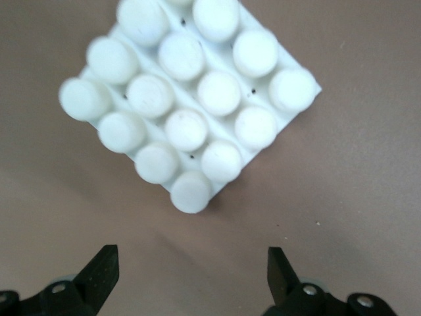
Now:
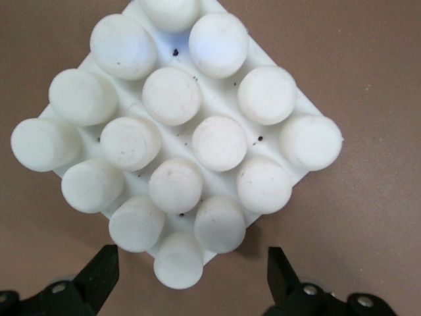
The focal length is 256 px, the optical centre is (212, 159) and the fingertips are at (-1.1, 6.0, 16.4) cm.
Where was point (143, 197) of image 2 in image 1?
[160, 142]
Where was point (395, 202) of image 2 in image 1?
[368, 143]
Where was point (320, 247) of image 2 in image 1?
[306, 183]
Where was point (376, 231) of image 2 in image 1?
[353, 169]
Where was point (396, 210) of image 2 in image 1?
[369, 150]
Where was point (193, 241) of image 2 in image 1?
[201, 175]
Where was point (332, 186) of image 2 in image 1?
[315, 131]
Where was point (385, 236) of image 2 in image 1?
[361, 173]
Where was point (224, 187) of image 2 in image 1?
[225, 132]
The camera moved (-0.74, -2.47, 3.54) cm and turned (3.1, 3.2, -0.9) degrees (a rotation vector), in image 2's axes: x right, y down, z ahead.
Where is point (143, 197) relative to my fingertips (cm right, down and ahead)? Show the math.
In image 1: (160, 142)
Lens distortion: small
Corrected for the turn = (160, 142) rotated by (-3.1, -3.2, 0.9) degrees = (145, 155)
Parallax in y = 155 − 197 = -42 px
Pixels from centre = 155 − 159 = -4 px
Depth = (focal length × move down − pixels from centre × move ahead) / parallax = (256 × (-2.47) − (-4) × 3.54) / (-42) = (-632.32 − (-14.16)) / (-42) = -618.16 / (-42) = 14.7 cm
Right of the camera = (x − centre x) × depth / focal length = (143 − 212) × 14.7 / 256 = -4.0 cm
Down from the camera = (y − centre y) × depth / focal length = (197 − 159) × 14.7 / 256 = 2.2 cm
Offset = (right, down, depth) − fingertips = (-4.0, 2.2, 14.7) − (-1.1, 6.0, 16.4) = (-2.9, -3.8, -1.7) cm
Would closing now pinch that exact spot? no
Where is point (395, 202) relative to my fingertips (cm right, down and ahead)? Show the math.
In image 1: (368, 143)
Lens distortion: small
Corrected for the turn = (368, 143) rotated by (-3.1, -3.2, 0.9) degrees = (349, 159)
Parallax in x = 349 − 395 = -46 px
Pixels from centre = 349 − 212 = 137 px
Depth = (focal length × move right − pixels from centre × move ahead) / parallax = (256 × (-0.74) − 137 × 3.54) / (-46) = (-189.44 − 484.98) / (-46) = -674.42 / (-46) = 14.7 cm
Right of the camera ≈ 10.7 cm
Down from the camera ≈ 2.5 cm
Offset = (right, down, depth) − fingertips = (10.7, 2.5, 14.7) − (-1.1, 6.0, 16.4) = (11.8, -3.5, -1.7) cm
Would closing now pinch that exact spot? no
